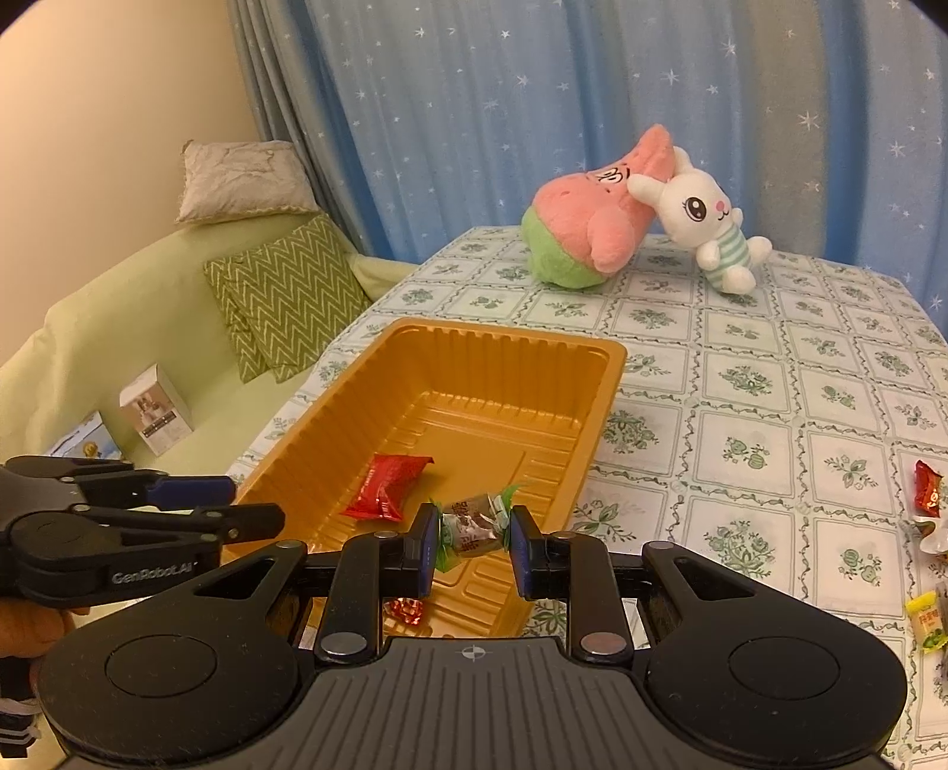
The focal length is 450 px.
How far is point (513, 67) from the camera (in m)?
0.70
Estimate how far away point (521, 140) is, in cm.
81.4
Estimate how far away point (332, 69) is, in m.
0.96
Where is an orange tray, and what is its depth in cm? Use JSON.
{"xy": [502, 404], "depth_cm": 39.0}
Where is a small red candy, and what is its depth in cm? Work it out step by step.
Location: (390, 477)
Endpoints: (366, 474), (406, 495)
Apparent size = sqrt((406 - 366)^2 + (495 - 474)^2) = 45 px
Actual size: about 3.3 cm
Distance = focal length * actual size / apparent size = 450 * 3.3 / 45 = 33.0 cm
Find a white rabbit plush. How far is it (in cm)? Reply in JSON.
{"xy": [696, 212], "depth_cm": 41.7}
